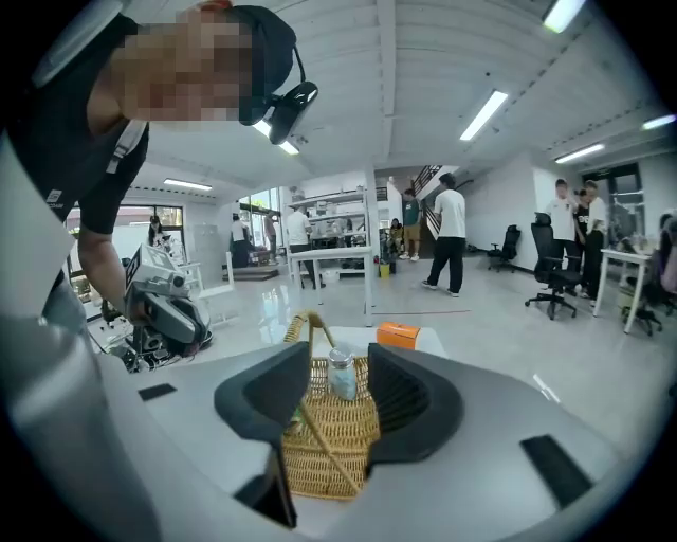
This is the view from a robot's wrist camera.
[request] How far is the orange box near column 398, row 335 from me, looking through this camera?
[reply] Somewhere near 54.7 centimeters.
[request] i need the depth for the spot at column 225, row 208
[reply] Roughly 496.6 centimeters from the viewpoint.
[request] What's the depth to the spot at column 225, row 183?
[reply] It's about 360.5 centimeters away.
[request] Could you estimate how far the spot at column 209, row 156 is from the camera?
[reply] Close to 221.3 centimeters.
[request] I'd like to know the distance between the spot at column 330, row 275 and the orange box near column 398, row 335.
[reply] approx 289.5 centimeters
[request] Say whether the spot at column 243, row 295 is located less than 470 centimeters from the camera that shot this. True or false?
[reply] True.
